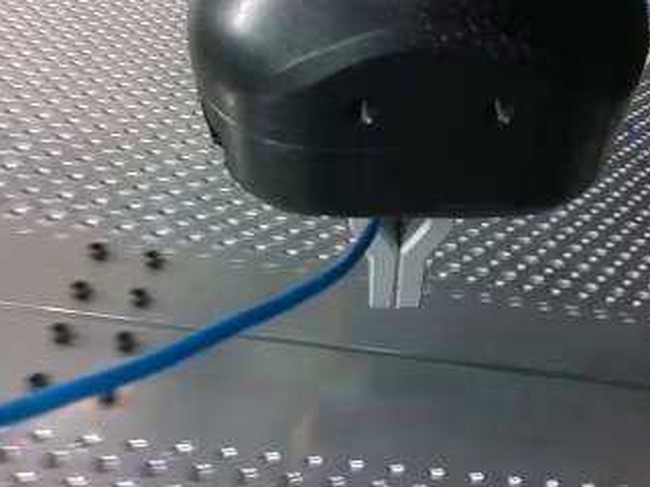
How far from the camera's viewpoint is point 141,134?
44.8cm

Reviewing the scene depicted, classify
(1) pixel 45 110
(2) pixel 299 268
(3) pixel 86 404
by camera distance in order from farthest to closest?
(1) pixel 45 110
(2) pixel 299 268
(3) pixel 86 404

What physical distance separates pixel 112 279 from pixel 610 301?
319mm

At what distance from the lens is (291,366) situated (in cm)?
32.3

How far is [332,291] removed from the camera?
1.210 ft

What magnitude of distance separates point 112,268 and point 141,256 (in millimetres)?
18

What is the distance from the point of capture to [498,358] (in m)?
0.354

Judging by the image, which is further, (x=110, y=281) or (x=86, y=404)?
(x=110, y=281)

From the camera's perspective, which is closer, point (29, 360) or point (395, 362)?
point (29, 360)

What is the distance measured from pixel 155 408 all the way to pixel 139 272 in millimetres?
89

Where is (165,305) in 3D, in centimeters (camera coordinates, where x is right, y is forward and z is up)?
(-8.6, 33.7, -3.4)

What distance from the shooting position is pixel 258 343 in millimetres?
330

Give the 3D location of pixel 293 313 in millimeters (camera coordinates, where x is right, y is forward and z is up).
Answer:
(-18, 351, -40)

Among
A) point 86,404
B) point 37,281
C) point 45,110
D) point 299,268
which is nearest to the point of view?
point 86,404

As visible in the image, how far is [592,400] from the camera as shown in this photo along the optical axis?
1.128 feet

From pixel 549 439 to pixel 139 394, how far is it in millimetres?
210

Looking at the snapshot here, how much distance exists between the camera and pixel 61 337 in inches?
12.12

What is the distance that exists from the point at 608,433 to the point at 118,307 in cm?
27.2

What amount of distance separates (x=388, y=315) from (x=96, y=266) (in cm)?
16.8

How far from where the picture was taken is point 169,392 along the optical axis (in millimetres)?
298

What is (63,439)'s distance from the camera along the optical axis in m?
0.272

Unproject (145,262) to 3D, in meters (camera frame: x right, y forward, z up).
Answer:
(-0.102, 0.357, -0.011)

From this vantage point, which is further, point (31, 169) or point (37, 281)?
point (31, 169)
